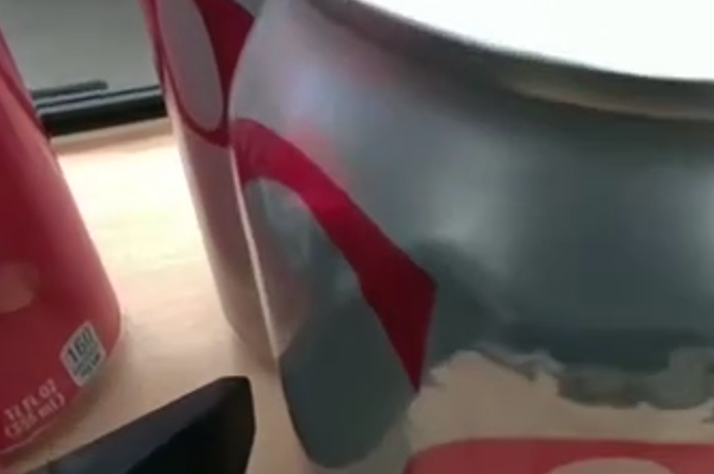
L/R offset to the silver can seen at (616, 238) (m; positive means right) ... +0.003
